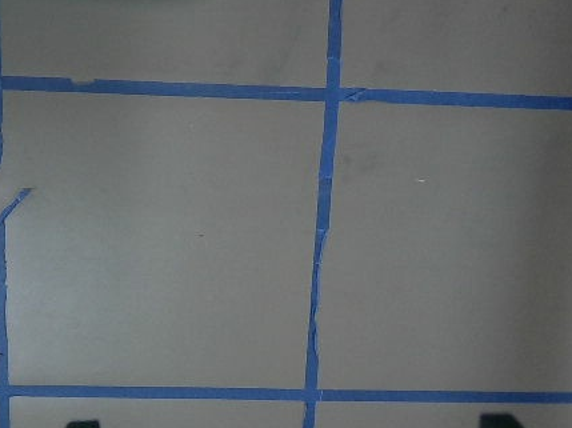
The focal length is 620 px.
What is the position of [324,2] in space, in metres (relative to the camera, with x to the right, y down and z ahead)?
(0.027, -0.152, 0.444)

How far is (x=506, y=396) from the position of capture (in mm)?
517

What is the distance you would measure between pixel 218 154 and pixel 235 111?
34 mm

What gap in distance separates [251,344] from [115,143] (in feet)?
0.612

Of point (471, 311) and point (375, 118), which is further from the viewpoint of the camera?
point (471, 311)

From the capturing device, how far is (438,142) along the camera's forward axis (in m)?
0.472

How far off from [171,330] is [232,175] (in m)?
0.129

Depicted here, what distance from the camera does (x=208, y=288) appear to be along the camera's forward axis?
47.3 cm

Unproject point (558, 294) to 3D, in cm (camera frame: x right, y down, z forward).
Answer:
(21.4, 6.3, 50.6)

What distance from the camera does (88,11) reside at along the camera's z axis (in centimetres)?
42.6

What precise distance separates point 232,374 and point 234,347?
0.87 inches

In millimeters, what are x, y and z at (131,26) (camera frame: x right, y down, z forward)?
(-110, -134, 431)

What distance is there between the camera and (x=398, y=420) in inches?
20.09

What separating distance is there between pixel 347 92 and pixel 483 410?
0.918 ft

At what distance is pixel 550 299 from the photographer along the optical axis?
1.660 feet

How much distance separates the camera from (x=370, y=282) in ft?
1.595

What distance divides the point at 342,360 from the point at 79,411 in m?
0.211

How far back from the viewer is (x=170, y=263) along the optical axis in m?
0.465

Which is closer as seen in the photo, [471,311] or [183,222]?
[183,222]

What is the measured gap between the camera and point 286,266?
0.476m
